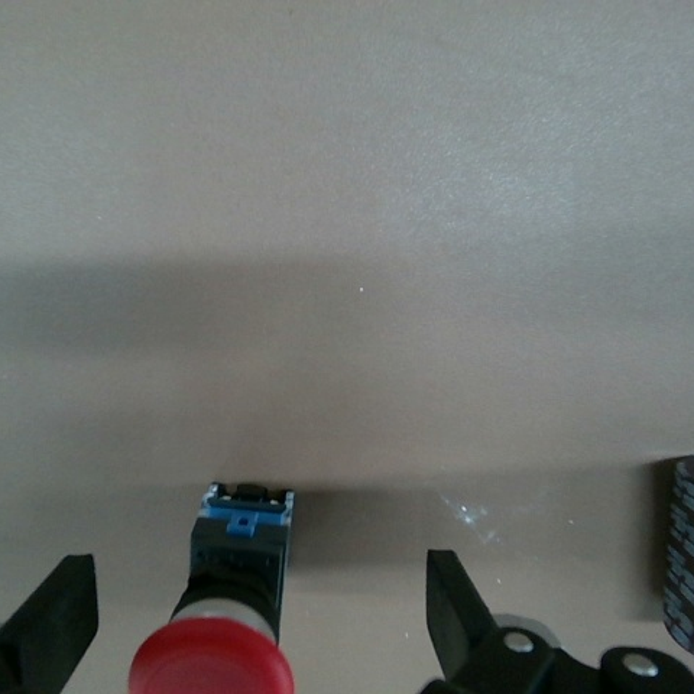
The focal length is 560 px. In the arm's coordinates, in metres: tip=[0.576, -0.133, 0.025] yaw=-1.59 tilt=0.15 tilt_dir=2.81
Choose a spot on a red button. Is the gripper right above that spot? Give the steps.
Red button: pixel (211, 661)
Spot straight below the gripper: (264, 565)
Gap right in the image ≈ -0.007 m
Gap up in the image ≈ 0.005 m, ignoring height (the point only appears below the landing spot because of the viewpoint)
Image right, in the arm's axes = (cos(yaw), sin(yaw)) = (cos(-1.59), sin(-1.59)) = (-0.019, -1.000)
Image up, in the arm's axes = (-sin(yaw), cos(yaw)) = (1.000, -0.019)
Move = gap right × image right + gap up × image up = -0.007 × (-0.019, -1.000) + 0.005 × (1.000, -0.019) = (0.005, 0.007) m
Target = tip + move = (0.576, -0.133) + (0.005, 0.007) = (0.581, -0.126) m
Distance to move = √(0.005² + 0.007²) = 0.009 m
Lined up (within 0.02 m)? 0.009 < 0.02, so yes
